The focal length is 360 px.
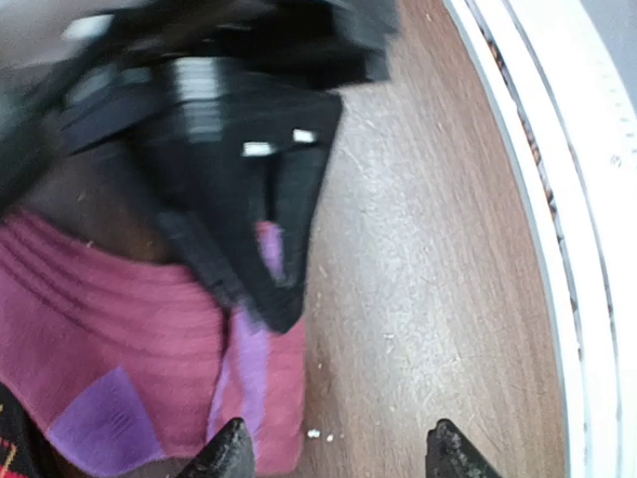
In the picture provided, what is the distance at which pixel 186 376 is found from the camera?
124 millimetres

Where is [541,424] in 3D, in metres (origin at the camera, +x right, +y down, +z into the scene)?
(0.113, 0.095, 0.145)

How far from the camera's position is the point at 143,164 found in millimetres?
91

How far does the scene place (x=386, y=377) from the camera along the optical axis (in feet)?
0.465

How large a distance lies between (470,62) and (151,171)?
0.544 feet

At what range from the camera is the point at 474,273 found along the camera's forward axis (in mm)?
152

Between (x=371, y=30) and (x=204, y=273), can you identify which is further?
(x=204, y=273)

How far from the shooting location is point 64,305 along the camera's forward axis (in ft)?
0.420

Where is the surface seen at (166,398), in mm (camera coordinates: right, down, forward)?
(-60, 61, 124)

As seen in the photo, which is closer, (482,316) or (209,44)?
(209,44)

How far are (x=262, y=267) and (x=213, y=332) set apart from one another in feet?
0.142

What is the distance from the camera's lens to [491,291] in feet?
0.497

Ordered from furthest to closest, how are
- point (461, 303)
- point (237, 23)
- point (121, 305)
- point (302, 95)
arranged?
point (461, 303) → point (121, 305) → point (302, 95) → point (237, 23)

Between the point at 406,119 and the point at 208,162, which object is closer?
the point at 208,162

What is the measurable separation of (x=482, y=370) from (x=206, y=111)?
151 millimetres

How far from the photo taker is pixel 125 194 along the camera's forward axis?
96 millimetres

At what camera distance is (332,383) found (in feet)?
0.456

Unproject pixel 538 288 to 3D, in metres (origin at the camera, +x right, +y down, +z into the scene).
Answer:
(0.107, 0.024, 0.154)

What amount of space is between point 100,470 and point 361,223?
0.144 m

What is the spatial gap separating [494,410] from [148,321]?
0.156m

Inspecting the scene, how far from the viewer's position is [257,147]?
0.084 meters

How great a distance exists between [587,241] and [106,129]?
218 mm

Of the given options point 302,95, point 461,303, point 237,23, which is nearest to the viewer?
point 237,23
